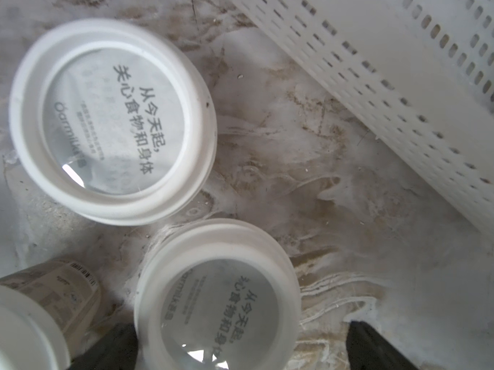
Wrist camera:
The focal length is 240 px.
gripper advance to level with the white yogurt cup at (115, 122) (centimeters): 3.4
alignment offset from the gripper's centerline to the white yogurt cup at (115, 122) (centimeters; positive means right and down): (-5.1, -7.0)
